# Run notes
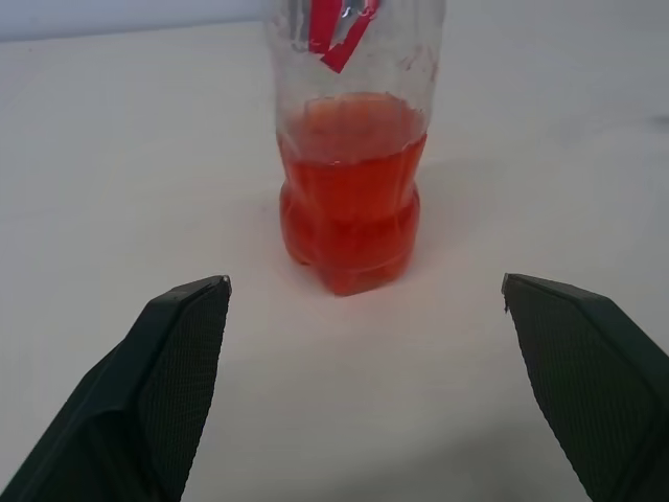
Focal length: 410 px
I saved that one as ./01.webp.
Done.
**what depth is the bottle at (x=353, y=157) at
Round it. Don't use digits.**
five inches

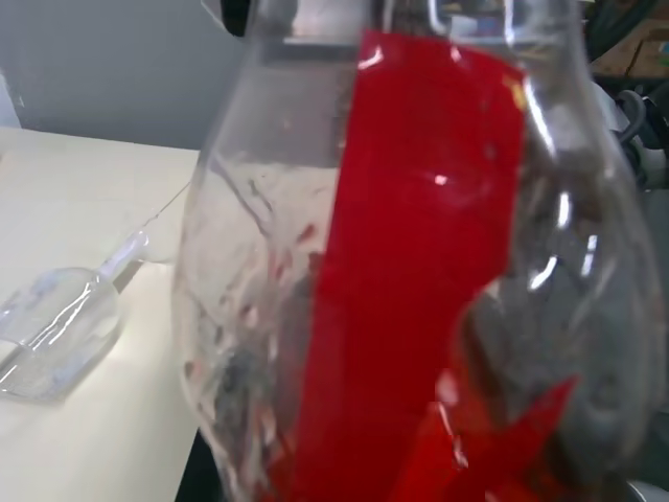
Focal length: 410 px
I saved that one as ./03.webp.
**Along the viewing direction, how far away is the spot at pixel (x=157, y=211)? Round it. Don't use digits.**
twenty inches

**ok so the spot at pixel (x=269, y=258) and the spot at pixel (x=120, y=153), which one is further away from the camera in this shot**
the spot at pixel (x=120, y=153)

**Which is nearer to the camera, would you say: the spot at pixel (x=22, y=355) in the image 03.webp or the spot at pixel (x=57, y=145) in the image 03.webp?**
the spot at pixel (x=22, y=355) in the image 03.webp

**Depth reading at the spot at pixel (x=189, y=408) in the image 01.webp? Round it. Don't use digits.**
three inches

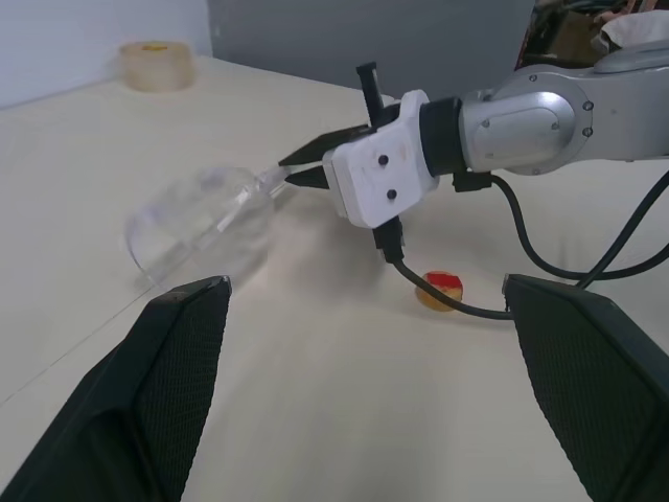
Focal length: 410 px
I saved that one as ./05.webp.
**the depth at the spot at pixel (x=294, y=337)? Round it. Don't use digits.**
ten inches

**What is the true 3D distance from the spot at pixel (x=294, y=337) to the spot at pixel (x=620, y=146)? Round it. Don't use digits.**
eight inches

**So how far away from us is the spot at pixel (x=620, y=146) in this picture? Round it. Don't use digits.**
nine inches

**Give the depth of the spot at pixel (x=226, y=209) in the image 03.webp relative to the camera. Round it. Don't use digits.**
nine inches

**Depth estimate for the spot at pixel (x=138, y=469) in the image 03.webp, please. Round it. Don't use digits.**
ten inches

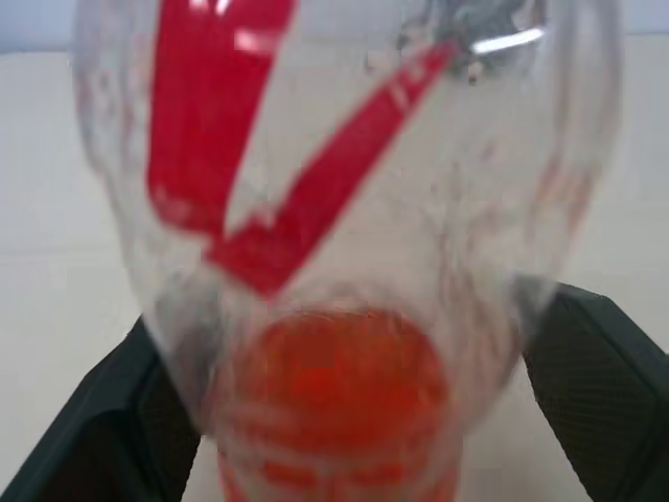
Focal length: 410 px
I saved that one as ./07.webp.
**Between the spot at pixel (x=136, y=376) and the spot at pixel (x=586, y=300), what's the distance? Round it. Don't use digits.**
three inches

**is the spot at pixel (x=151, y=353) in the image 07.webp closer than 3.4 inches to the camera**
yes

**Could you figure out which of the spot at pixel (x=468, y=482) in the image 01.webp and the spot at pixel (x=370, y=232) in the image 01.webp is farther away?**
the spot at pixel (x=370, y=232) in the image 01.webp

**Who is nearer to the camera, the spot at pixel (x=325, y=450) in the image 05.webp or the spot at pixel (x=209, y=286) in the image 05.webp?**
the spot at pixel (x=209, y=286) in the image 05.webp

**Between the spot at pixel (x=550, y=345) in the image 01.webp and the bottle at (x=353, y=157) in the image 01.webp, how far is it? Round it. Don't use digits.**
three inches

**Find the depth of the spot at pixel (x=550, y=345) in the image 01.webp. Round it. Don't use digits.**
three inches

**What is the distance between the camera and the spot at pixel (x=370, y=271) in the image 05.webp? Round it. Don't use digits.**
twelve inches

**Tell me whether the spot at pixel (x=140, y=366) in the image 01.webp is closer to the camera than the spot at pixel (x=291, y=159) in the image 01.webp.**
yes

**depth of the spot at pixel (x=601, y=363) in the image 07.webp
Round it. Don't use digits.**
three inches

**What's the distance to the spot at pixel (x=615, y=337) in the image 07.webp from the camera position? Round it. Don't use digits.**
three inches

